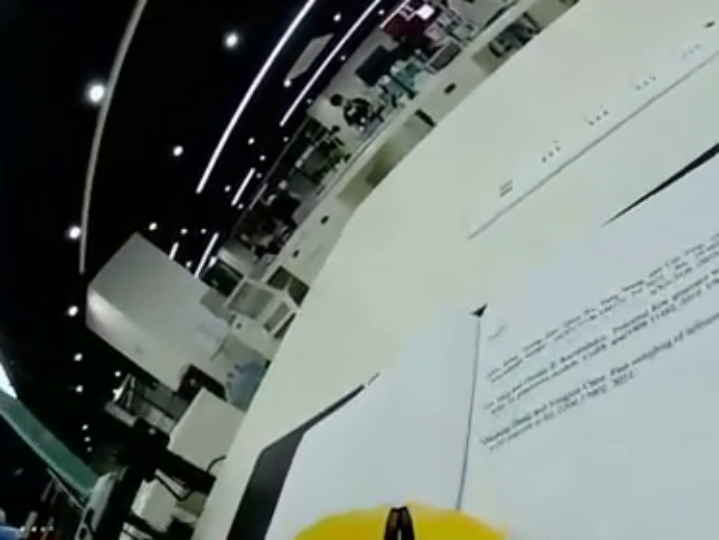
**From the camera, how far is the spot at (91,193)?**
The camera's distance to the spot at (91,193) comes out to 3.4 m.

**I want to know how far the spot at (357,14) is from the spot at (511,122).**
The spot at (357,14) and the spot at (511,122) are 6.3 m apart.

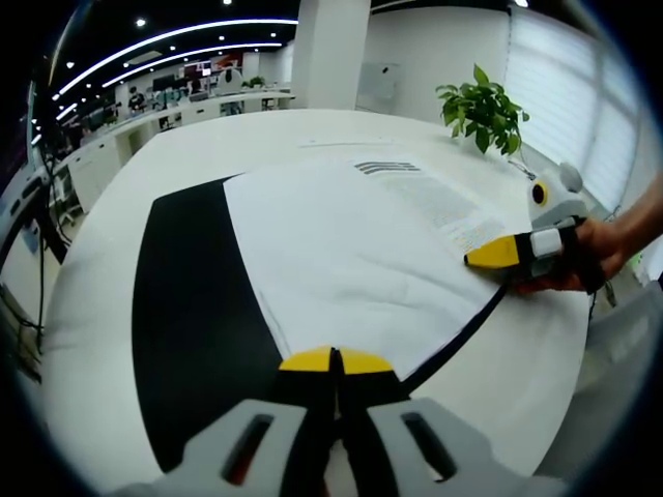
**From the camera, how far is the potted plant at (482,104)?**
The camera's distance to the potted plant at (482,104) comes out to 0.5 m.

**I want to know how far the potted plant at (482,104) is from the spot at (253,220).**
The potted plant at (482,104) and the spot at (253,220) are 0.9 m apart.

